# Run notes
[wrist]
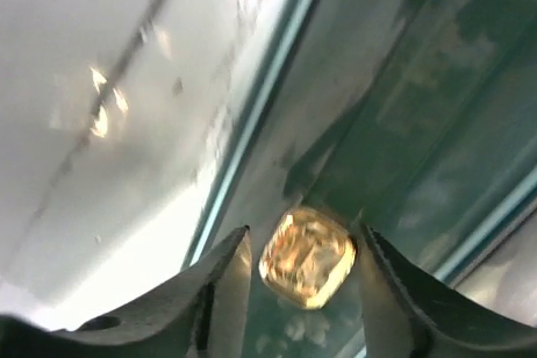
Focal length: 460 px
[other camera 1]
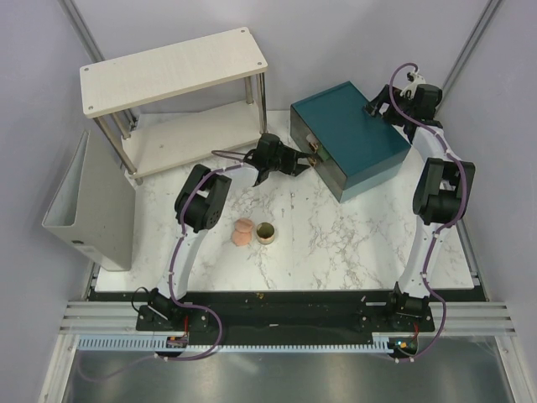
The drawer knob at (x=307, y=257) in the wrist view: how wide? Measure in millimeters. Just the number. 29
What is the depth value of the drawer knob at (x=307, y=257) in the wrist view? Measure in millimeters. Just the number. 151
